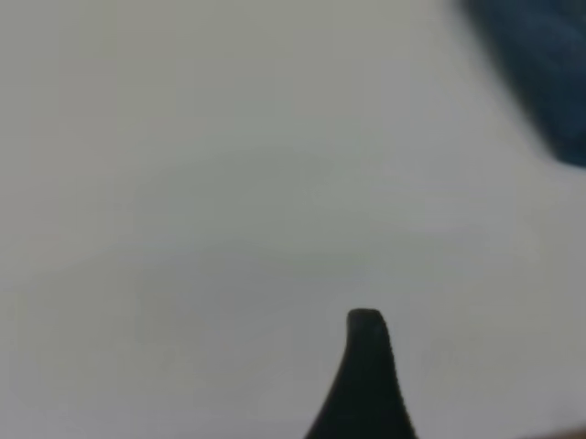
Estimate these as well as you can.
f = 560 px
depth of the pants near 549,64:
19.7 in
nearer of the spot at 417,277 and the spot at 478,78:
the spot at 417,277
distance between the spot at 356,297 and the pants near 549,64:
10.8 in
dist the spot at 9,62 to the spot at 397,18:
14.5 in
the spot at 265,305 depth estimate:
16.7 in
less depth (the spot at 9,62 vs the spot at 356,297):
the spot at 356,297
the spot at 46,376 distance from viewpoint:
15.7 in
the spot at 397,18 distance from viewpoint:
21.8 in
